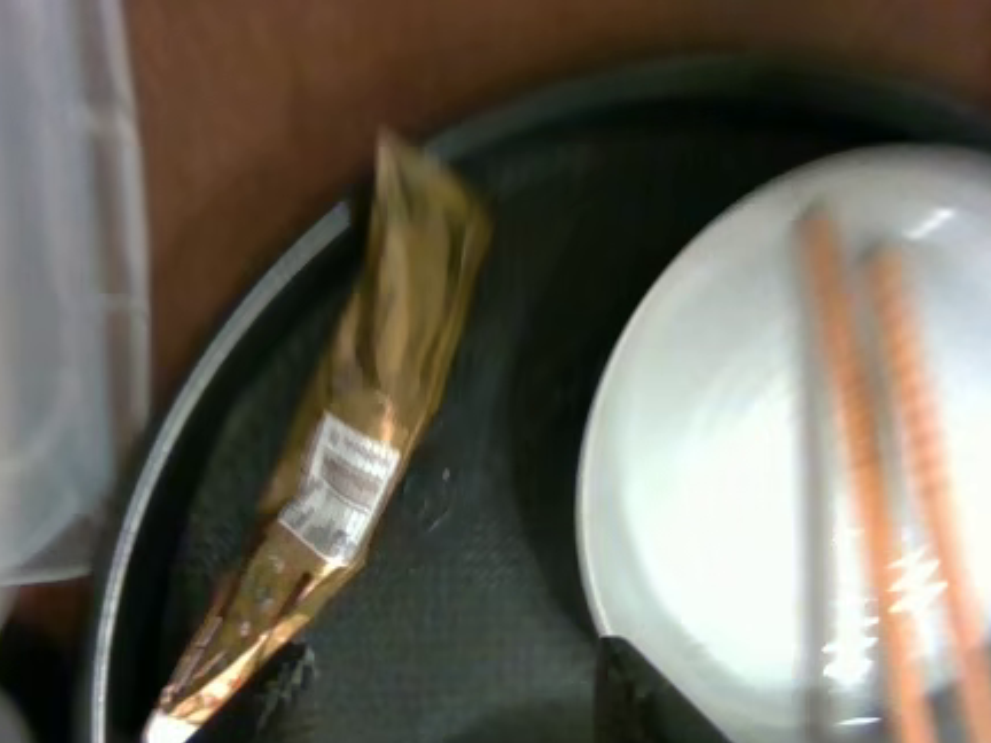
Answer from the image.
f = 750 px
How far do the arm's fingertips sit from the brown-and-gold wrapper, in centimeters? Format: JSON

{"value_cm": 9.3}

Is the white label still farther away than 6 cm along the line the tool tip is pointing? Format: JSON

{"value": true}

For alignment with the white label, is a left correction of the hand required? Format: JSON

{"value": true}

